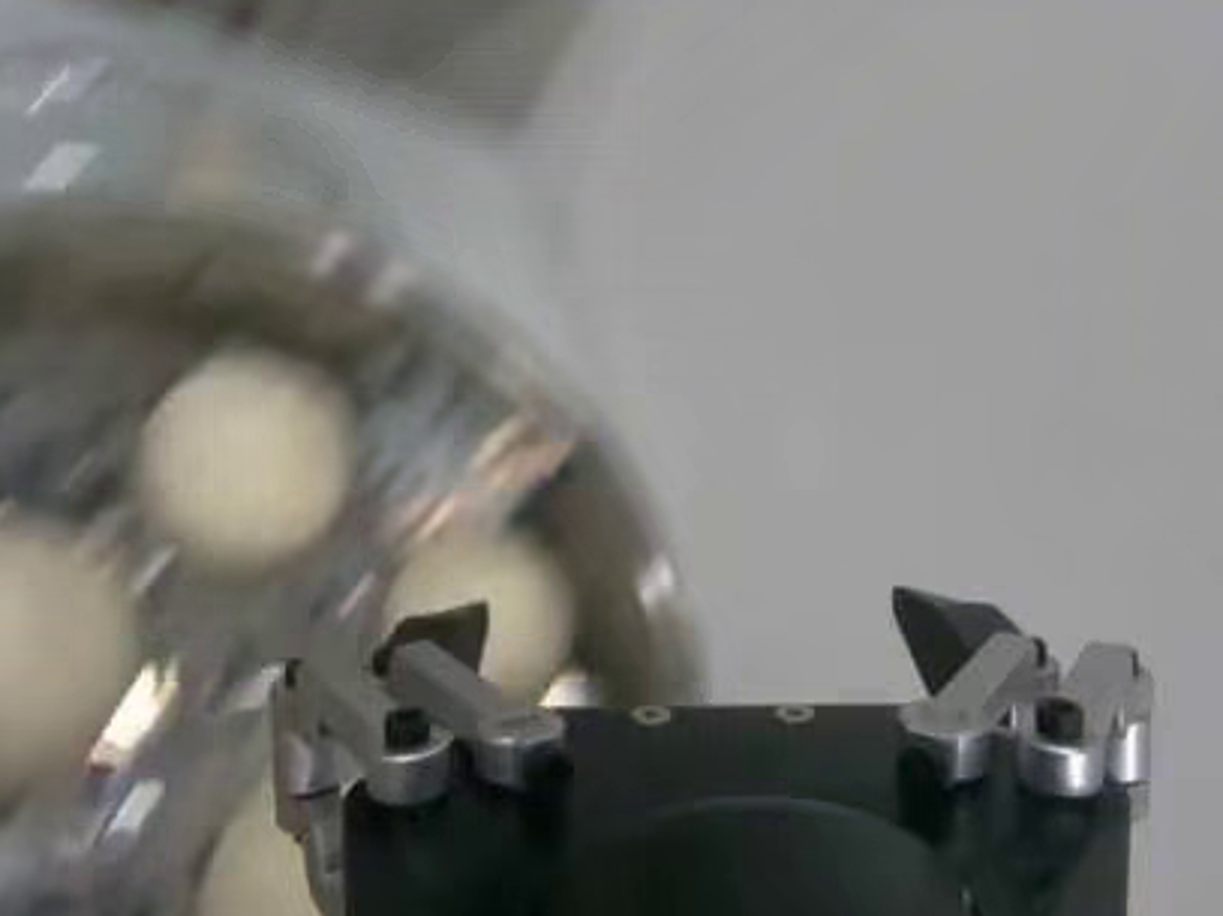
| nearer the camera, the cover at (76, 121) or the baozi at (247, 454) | the baozi |
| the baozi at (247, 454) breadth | 73 millimeters |
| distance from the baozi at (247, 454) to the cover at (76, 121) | 411 millimeters |
